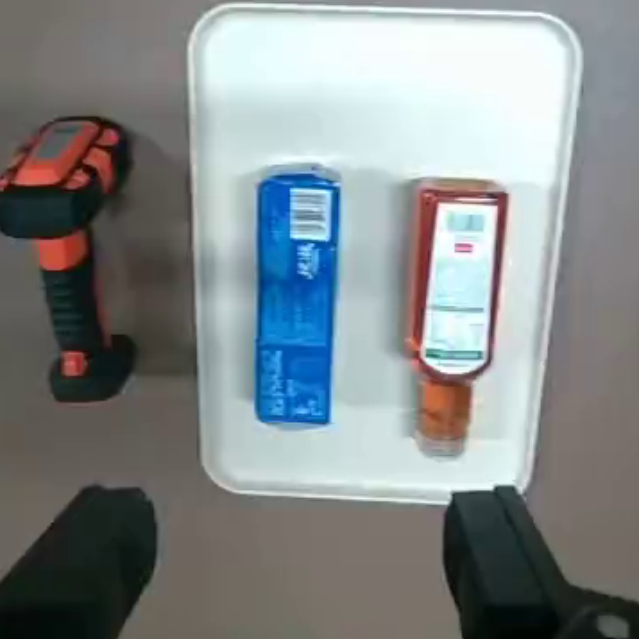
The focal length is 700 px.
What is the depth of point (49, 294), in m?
0.46
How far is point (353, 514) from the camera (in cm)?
58.4
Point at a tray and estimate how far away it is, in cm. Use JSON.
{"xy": [383, 58], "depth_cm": 47.4}
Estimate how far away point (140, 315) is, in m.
0.54
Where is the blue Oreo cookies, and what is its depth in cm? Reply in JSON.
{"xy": [296, 298], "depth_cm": 46.9}
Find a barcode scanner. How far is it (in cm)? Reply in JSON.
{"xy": [67, 260], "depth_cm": 45.3}
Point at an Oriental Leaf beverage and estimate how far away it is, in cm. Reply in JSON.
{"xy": [453, 298], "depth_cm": 45.9}
